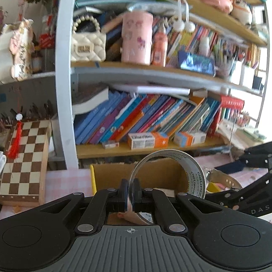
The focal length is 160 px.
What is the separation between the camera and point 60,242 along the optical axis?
4.4 cm

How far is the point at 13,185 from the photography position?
28.8 cm

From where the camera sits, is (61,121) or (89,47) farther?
(61,121)

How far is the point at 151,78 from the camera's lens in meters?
0.678

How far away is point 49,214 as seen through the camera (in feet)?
0.203

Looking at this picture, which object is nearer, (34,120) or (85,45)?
(85,45)

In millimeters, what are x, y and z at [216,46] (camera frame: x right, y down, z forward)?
(339, -380, 510)

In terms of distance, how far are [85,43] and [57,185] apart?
409mm

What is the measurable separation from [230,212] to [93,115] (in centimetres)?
51.2

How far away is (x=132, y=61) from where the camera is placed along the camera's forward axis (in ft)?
1.331

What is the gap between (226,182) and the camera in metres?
0.209

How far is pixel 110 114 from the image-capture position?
53.6 centimetres

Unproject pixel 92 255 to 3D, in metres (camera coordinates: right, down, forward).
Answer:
(-0.015, 0.041, 0.041)

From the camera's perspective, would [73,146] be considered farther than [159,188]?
Yes

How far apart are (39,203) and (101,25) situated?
1.673ft

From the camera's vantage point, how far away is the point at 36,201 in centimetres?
28.3
